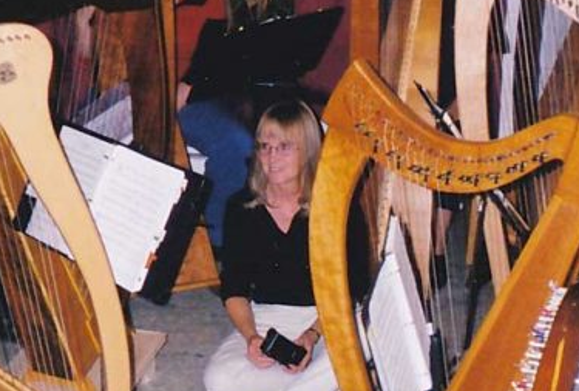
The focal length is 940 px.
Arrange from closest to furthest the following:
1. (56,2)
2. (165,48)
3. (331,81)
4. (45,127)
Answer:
(45,127) < (56,2) < (165,48) < (331,81)

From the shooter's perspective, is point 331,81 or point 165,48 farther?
point 331,81

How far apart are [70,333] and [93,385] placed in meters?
0.17

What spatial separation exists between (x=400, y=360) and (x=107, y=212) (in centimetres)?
84

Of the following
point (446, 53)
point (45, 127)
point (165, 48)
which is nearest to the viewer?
point (45, 127)

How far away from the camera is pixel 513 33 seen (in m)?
3.63

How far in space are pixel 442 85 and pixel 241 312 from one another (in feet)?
4.55

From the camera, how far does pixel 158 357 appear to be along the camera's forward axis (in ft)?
11.0

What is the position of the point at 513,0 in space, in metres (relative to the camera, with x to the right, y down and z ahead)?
(0.82, -0.71, 3.53)

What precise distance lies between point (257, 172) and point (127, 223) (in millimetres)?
911

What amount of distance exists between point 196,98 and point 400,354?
2390 mm

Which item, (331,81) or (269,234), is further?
(331,81)

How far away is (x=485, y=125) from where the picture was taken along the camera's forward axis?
2366 mm

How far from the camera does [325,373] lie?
2.89 m

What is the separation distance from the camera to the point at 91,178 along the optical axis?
2194 mm

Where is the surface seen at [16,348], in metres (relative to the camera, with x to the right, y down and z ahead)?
(-0.96, 0.54, 3.25)

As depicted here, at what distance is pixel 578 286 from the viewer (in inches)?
41.5

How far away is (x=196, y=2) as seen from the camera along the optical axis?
3921mm

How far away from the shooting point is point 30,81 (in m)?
1.52

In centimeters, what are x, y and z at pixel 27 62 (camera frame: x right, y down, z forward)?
(-42, -21, 150)

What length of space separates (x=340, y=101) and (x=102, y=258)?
53 centimetres

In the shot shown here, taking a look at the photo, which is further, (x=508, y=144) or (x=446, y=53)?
(x=446, y=53)

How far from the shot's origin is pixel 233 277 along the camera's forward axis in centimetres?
306
